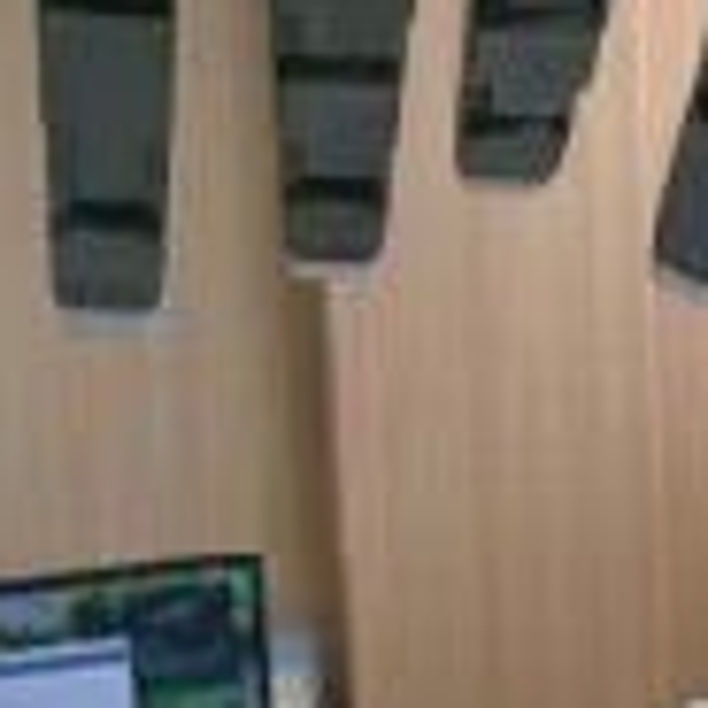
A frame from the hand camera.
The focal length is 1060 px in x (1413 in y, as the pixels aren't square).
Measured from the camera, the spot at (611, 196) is 2.80 metres away.
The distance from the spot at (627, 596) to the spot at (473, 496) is 0.47 metres.
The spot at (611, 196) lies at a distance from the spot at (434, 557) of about 0.84 metres.
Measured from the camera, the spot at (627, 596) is 2.74 metres away.
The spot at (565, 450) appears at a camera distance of 2.72 metres.
